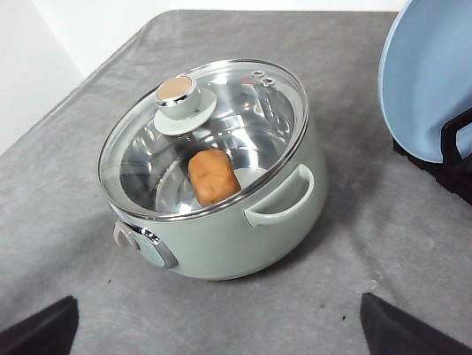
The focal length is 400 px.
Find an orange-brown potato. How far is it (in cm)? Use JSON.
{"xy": [215, 181], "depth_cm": 43.5}
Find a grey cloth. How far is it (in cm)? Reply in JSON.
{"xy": [263, 347], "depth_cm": 39.9}
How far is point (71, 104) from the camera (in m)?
0.877
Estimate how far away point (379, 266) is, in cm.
41.4
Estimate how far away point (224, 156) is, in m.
0.463
